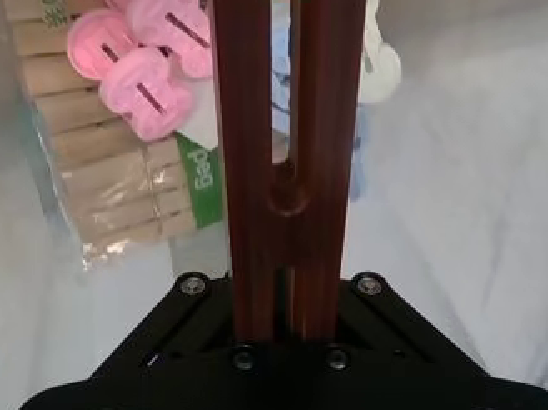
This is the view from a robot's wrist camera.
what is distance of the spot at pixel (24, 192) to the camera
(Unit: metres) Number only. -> 0.355
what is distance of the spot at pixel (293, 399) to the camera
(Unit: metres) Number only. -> 0.118
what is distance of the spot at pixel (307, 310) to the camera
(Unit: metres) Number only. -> 0.132
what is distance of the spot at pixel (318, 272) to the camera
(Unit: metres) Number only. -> 0.127
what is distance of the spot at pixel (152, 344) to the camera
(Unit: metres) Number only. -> 0.137
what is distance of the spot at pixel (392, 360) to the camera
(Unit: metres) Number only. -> 0.126
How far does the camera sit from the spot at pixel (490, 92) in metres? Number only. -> 0.380
